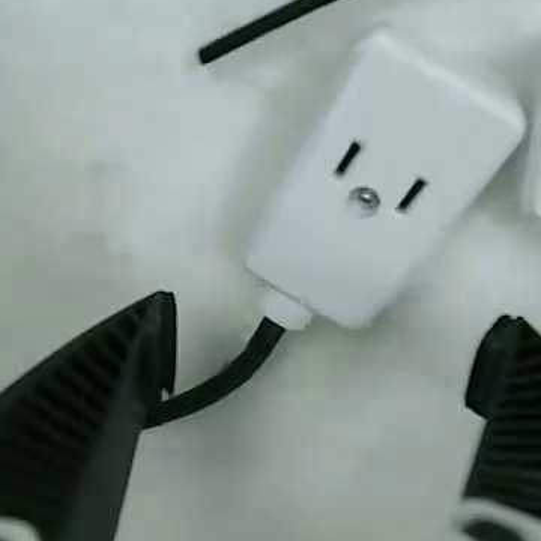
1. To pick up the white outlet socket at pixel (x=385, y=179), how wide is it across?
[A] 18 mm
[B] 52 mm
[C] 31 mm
C
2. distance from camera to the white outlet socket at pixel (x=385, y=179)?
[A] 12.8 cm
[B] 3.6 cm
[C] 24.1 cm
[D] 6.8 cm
A
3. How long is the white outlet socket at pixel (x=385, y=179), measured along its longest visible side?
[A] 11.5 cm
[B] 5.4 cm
B
